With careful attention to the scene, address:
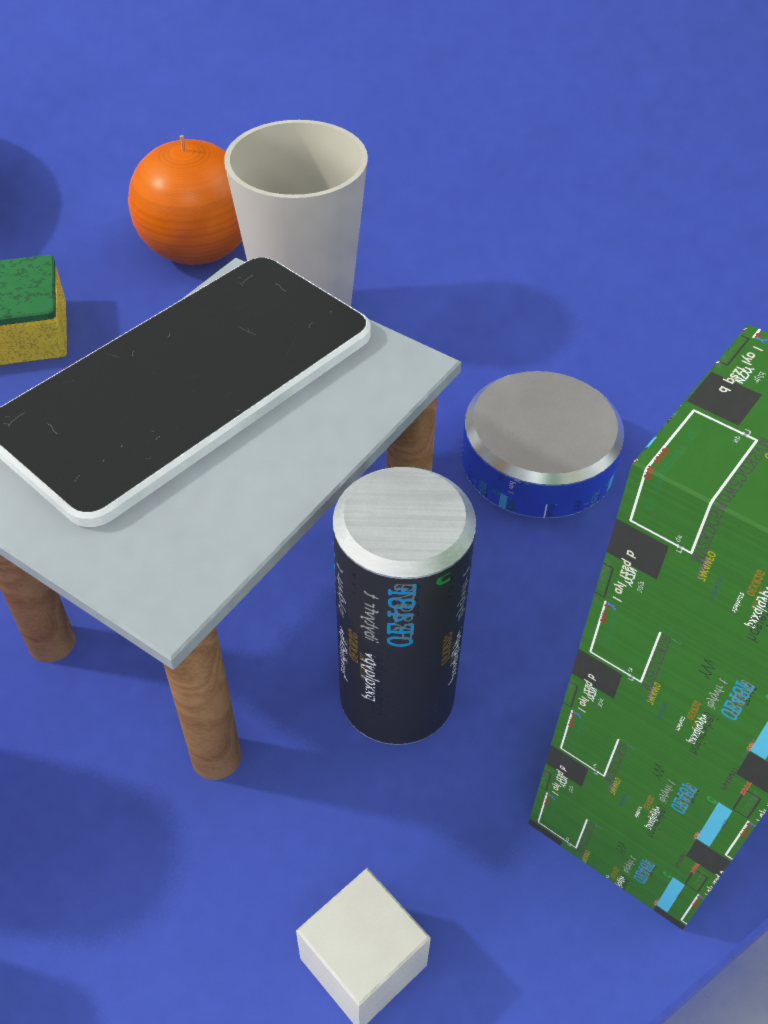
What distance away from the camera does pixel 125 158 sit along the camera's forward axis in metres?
0.774

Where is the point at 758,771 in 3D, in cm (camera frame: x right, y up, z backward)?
(11.5, -8.0, -31.7)

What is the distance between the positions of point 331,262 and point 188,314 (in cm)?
14.7

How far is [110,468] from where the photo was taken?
1.320 feet

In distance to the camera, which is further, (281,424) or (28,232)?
(28,232)

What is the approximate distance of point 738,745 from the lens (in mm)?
316

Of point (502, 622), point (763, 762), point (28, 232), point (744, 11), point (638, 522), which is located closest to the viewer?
point (638, 522)

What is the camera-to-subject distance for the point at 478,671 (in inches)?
19.37

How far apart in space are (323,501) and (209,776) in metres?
0.140

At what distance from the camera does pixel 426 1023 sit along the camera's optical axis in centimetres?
39.2

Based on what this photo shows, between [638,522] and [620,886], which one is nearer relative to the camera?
[638,522]

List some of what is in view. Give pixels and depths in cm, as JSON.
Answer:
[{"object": "can", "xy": [541, 444], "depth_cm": 54.0}, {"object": "cup", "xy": [301, 220], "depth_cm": 55.5}]

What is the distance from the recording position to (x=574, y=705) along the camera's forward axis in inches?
14.18

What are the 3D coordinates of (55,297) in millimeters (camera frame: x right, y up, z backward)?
(-196, 128, -617)

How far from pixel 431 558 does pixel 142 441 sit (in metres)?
0.130

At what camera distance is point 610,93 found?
84.4 cm

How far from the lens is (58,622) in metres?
0.477

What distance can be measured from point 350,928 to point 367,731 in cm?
9.7
